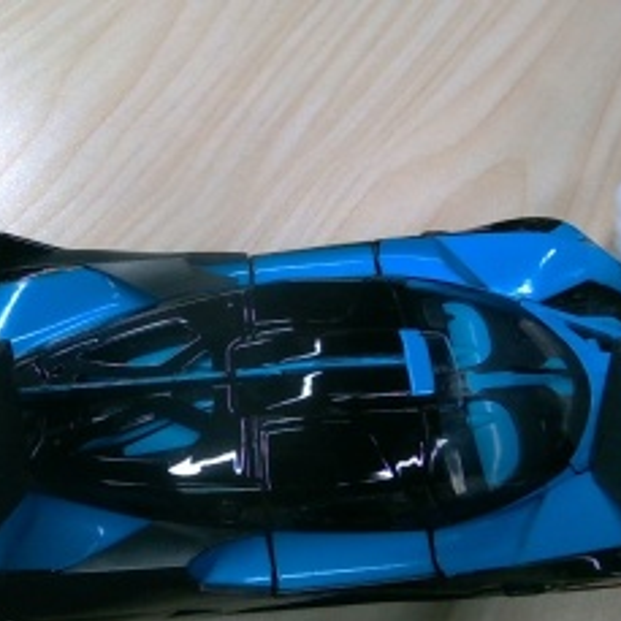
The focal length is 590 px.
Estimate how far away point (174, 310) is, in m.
0.100
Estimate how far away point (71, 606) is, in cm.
8.6
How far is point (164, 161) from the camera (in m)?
0.163
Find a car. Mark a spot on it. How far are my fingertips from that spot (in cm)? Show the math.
Where the fingertips would meet: pixel (300, 364), depth ≈ 11.4 cm
Car: pixel (310, 410), depth ≈ 9.1 cm
Forward = object depth - fingertip depth = 9.1 - 11.4 = -2.3 cm
Right of the fingertips ≈ 0.0 cm
Down from the fingertips ≈ 0.6 cm
Straight-line distance = √(forward² + right² + down²) = √((-2.3)² + 0.0² + 0.6²) = 2.4 cm
